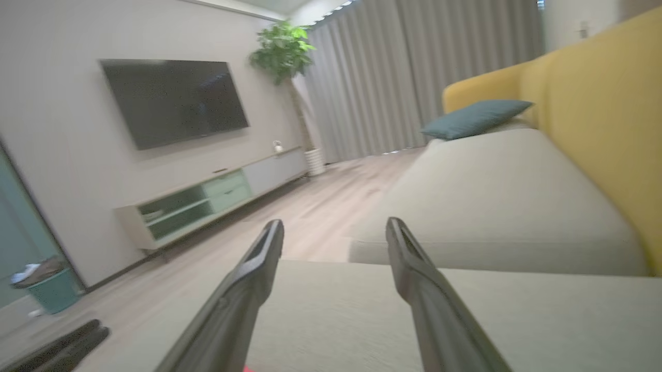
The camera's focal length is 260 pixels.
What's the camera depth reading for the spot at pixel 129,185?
About 2.04 meters.
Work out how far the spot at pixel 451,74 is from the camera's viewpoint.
About 3.12 meters.
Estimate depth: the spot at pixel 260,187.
About 2.74 meters.
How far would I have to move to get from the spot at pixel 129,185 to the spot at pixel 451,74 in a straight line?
About 3.63 meters.
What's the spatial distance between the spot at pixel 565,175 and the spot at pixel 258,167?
About 2.52 meters.
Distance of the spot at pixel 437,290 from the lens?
About 0.07 meters.
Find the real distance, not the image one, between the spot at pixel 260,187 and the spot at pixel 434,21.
About 2.85 meters.
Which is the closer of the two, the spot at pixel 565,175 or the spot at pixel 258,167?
The spot at pixel 565,175.
